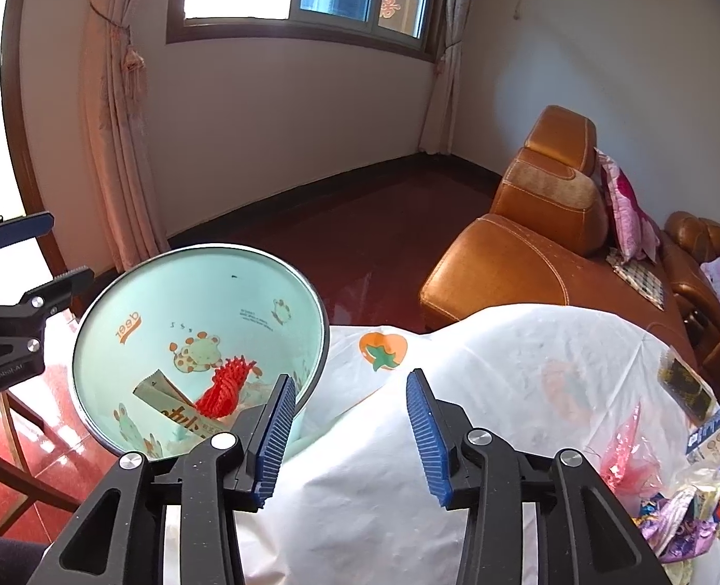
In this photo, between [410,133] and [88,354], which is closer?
[88,354]

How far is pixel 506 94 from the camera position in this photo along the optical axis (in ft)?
6.256

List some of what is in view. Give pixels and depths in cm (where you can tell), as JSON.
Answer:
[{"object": "white tablecloth", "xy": [404, 452], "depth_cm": 16.1}, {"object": "dark packet", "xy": [683, 379]}, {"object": "orange leather sofa", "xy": [533, 250], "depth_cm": 82.9}, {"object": "paper wrapper", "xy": [170, 400], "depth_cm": 28.2}]

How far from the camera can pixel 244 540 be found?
120mm

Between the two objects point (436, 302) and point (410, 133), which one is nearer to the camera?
point (436, 302)

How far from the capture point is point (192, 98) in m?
0.854

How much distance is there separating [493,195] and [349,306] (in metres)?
1.747

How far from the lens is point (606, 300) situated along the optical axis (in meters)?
0.732

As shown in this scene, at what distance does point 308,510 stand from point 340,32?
1.688m

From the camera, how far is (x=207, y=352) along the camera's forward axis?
0.372m

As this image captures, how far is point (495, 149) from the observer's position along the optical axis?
2197 millimetres

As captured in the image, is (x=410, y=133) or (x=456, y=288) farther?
(x=410, y=133)

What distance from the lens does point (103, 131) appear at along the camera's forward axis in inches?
22.69

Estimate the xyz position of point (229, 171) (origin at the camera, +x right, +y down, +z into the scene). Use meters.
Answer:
(-0.532, -0.502, 1.180)

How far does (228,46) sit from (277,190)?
744 millimetres

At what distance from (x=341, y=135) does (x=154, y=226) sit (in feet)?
3.653

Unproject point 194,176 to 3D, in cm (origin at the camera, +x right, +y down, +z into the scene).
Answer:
(-62.7, -44.8, 105.0)

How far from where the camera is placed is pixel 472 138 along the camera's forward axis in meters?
2.251
